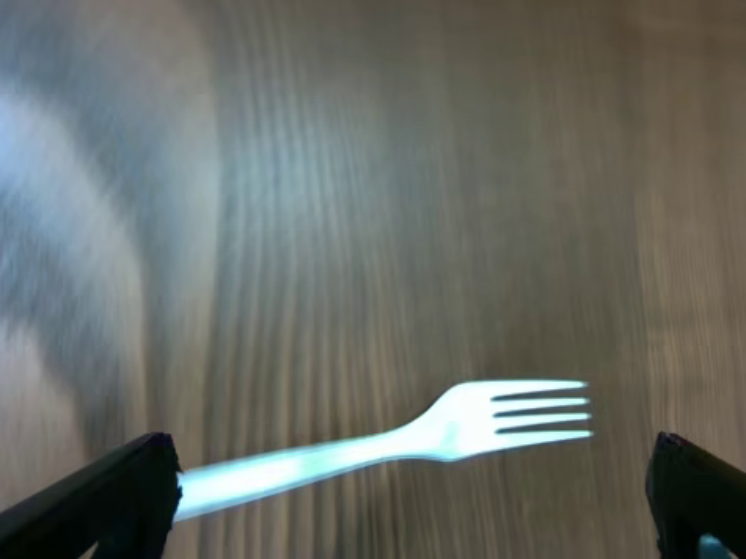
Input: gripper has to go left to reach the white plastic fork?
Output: no
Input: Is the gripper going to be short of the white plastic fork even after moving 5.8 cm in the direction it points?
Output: yes
